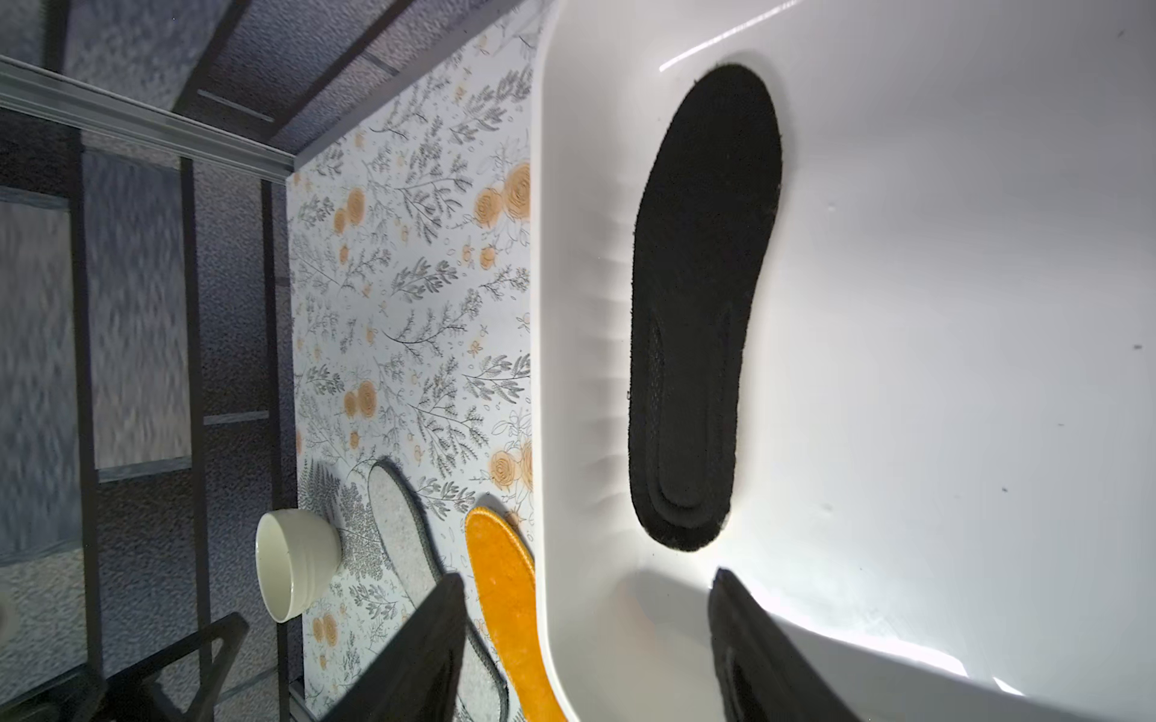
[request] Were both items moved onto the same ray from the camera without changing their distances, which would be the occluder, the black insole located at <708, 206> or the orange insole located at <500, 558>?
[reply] the black insole
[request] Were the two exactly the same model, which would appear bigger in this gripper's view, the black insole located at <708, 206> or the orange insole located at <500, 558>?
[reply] the black insole
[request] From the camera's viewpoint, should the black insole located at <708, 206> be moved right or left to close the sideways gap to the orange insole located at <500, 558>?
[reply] left
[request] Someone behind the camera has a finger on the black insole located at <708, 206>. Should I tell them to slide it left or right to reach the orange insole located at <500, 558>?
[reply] left
